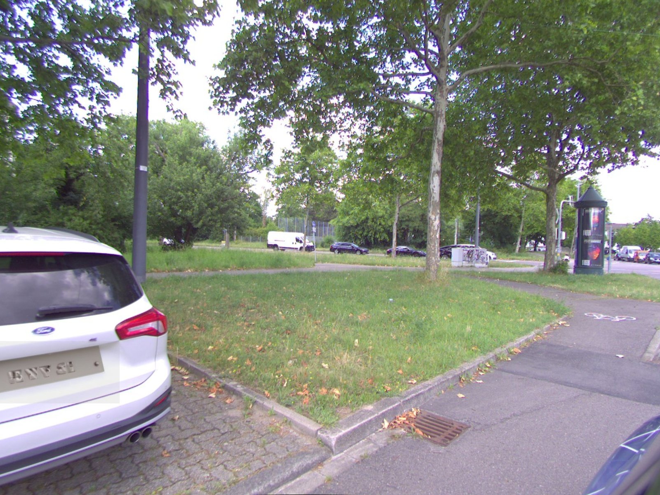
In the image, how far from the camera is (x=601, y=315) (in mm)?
9006

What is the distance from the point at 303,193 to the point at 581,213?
22735 millimetres

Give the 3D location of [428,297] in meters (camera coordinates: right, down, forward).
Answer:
(2.16, 1.06, 9.19)

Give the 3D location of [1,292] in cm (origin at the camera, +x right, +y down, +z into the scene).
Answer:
(-162, 21, 192)

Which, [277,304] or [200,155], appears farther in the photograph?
[200,155]

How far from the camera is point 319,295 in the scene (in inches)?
342

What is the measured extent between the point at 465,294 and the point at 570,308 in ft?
7.23

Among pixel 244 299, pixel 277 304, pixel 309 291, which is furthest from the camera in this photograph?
pixel 309 291

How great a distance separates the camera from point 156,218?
2330cm

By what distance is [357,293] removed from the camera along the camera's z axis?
378 inches

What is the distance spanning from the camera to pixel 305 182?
43764 millimetres

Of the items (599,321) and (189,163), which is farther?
(189,163)

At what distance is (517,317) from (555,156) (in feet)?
53.1

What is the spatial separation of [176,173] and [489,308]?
2017 centimetres

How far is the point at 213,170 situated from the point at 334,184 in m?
12.6

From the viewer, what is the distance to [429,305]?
829 centimetres

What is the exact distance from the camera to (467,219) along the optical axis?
200 ft

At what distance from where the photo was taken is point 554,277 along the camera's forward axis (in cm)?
1803

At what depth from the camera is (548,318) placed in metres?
8.03

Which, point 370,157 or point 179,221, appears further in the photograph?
point 179,221

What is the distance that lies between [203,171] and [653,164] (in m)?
21.7

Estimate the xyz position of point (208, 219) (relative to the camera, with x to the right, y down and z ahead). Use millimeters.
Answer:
(-7463, -1651, 24611)

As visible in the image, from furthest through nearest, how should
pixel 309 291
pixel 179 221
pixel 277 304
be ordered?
pixel 179 221
pixel 309 291
pixel 277 304
